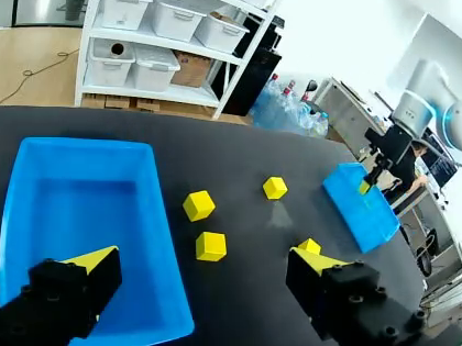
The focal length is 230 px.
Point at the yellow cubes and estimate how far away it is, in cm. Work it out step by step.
Pixel: (211, 245)
Opposite edges: (196, 247), (226, 247)
Span in pixels = 226 - 196 = 30 px
True span ≈ 3.8 cm
Distance = focal length · true span / span in pixels = 230 · 3.8 / 30 = 29.1 cm
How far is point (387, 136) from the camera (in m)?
0.409
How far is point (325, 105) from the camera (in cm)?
294.1
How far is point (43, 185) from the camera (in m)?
0.259
